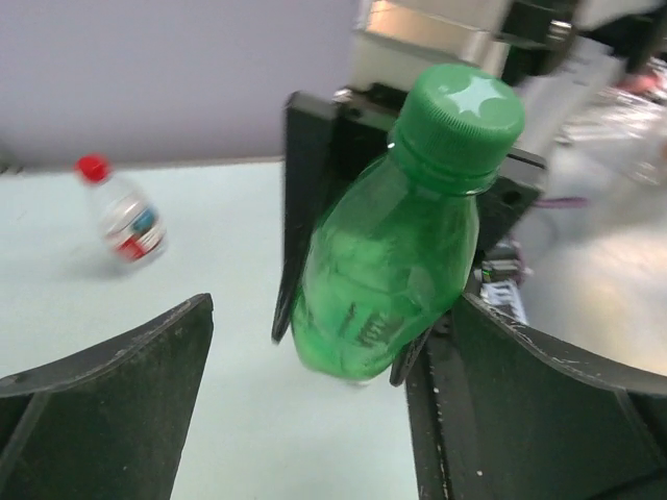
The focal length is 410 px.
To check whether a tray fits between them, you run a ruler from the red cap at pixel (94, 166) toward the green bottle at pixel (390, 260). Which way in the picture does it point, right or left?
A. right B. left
A
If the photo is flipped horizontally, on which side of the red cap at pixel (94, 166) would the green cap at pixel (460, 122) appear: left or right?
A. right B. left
B
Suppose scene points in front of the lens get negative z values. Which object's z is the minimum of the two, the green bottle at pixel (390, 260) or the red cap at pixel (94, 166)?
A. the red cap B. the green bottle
A
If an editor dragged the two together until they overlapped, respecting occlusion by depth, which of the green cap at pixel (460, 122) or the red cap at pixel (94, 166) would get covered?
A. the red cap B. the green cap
A
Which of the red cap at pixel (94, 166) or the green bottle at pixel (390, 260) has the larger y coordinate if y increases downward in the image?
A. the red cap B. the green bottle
B
